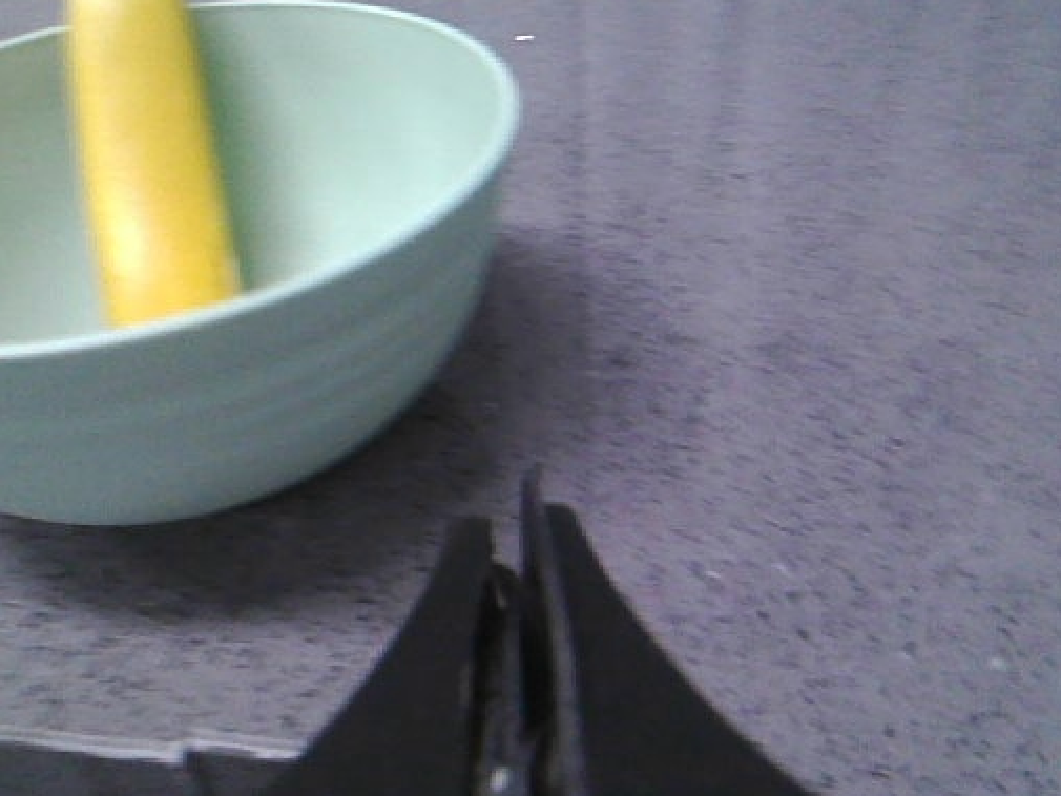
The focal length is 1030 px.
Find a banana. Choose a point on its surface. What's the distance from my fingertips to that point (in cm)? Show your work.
Where the fingertips would meet: at (521, 593), depth ≈ 11.7 cm
Banana: at (162, 250), depth ≈ 30.3 cm
Ahead = object depth - fingertip depth = 30.3 - 11.7 = 18.6 cm
Right of the fingertips ≈ -10.0 cm
Down from the fingertips ≈ -4.9 cm
Distance = sqrt(ahead^2 + right^2 + down^2) = sqrt(18.6^2 + (-10.0)^2 + (-4.9)^2) = 21.7 cm
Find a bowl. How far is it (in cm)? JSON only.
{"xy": [364, 122], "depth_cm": 35.5}
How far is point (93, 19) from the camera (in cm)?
32.0
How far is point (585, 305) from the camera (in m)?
0.363
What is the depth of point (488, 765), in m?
0.069
